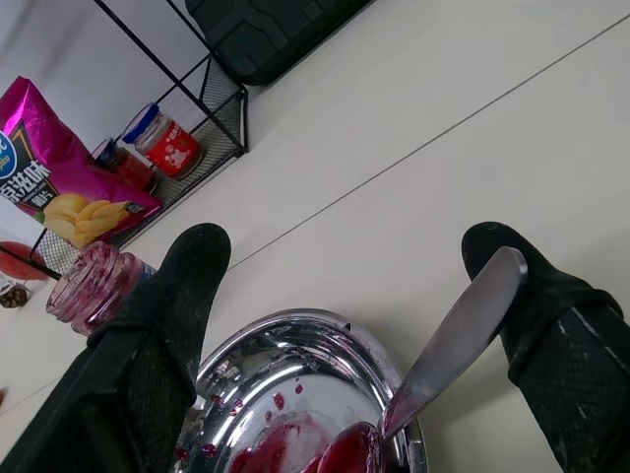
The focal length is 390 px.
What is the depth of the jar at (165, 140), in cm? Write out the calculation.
Physical span ≈ 5.6 cm
Edges: (149, 159), (179, 126)
Span in the image = √((179 − 149)² + (159 − 126)²) = 45 px
Distance from the camera = focal length × physical span / span in the image = 390 × 5.6 / 45 = 48.5 cm
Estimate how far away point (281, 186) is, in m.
0.33
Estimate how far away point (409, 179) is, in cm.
23.4
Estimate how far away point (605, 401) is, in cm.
5.9
